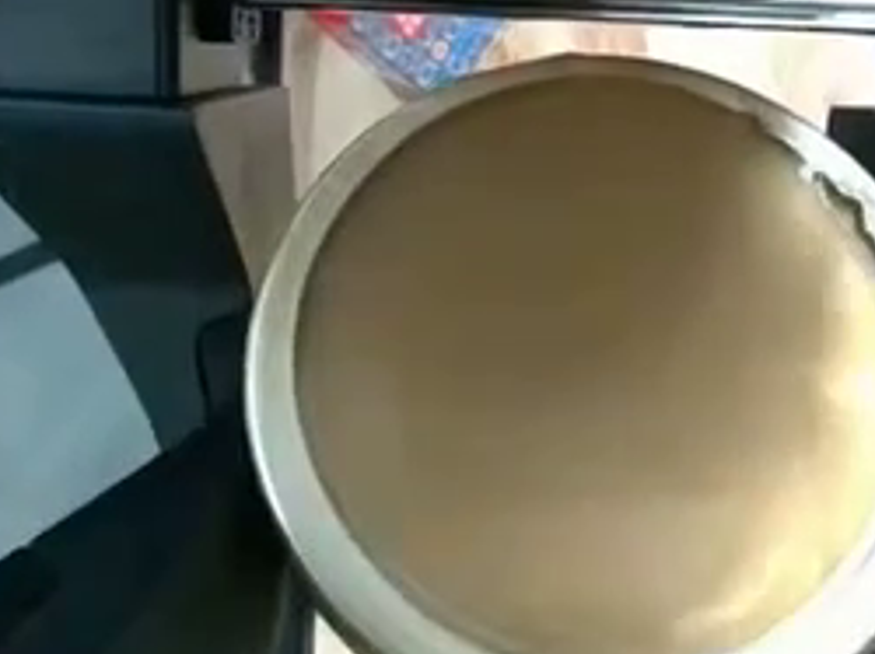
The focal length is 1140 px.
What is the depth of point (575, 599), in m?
0.08
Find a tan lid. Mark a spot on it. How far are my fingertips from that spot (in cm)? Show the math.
Where the fingertips would meet: at (620, 456), depth ≈ 10.9 cm
Tan lid: at (603, 379), depth ≈ 9.2 cm
Ahead = object depth − fingertip depth = 9.2 − 10.9 = -1.7 cm
Right of the fingertips ≈ -0.3 cm
Down from the fingertips ≈ -0.9 cm
Straight-line distance = √(ahead² + right² + down²) = √((-1.7)² + (-0.3)² + (-0.9)²) = 1.9 cm
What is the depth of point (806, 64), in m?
0.41
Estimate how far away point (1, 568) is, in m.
0.07
